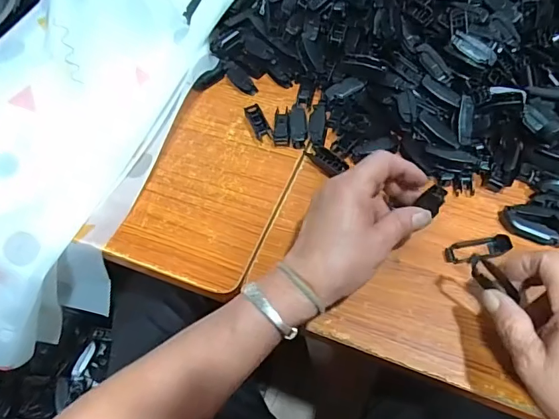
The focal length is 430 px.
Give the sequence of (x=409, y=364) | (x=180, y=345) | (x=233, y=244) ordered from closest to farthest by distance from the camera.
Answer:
(x=180, y=345)
(x=409, y=364)
(x=233, y=244)

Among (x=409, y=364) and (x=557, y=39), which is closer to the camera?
(x=409, y=364)

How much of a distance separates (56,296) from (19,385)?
28.3 centimetres

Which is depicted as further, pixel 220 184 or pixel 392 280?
pixel 220 184

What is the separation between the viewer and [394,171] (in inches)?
13.10

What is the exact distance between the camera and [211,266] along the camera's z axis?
405mm

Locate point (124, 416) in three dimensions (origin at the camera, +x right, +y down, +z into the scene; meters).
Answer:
(-0.096, 0.129, 0.279)

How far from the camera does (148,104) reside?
52.6 centimetres

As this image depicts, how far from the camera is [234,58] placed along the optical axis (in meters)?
0.516

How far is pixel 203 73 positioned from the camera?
48.5 cm

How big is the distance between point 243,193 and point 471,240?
0.224m

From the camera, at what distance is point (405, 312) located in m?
0.360

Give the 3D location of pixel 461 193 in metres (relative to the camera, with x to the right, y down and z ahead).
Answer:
(0.177, -0.016, 0.407)

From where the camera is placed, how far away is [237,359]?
29.4cm

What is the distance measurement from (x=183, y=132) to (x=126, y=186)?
0.280 ft

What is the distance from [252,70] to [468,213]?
0.287m

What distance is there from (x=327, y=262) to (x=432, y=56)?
250 millimetres

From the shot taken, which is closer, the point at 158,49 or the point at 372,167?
the point at 372,167

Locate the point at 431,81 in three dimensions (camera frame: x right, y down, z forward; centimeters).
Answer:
(14.9, -12.6, 41.4)

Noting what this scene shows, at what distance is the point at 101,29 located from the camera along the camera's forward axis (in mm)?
482

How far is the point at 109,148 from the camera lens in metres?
0.503

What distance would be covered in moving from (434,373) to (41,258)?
36.6 centimetres

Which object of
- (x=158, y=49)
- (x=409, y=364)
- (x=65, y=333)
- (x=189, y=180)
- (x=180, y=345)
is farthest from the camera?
(x=65, y=333)
